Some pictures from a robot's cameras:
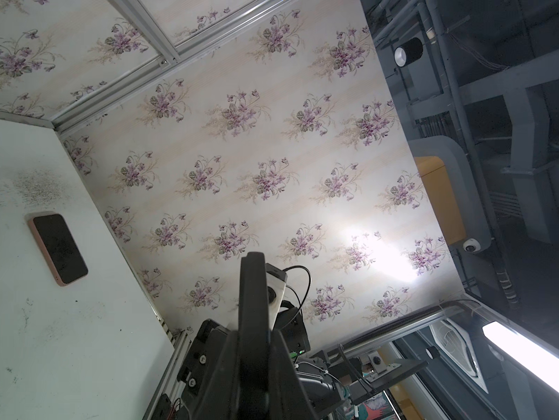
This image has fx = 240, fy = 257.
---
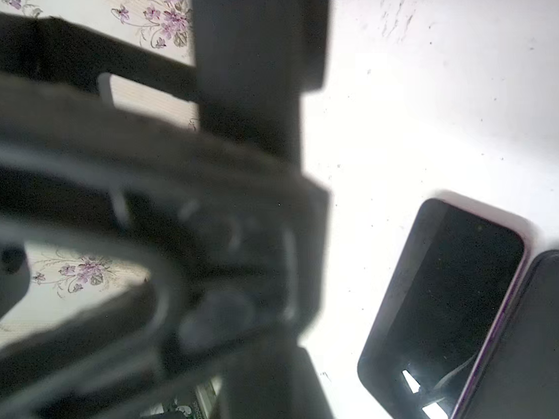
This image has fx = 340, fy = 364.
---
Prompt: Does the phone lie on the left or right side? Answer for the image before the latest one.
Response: left

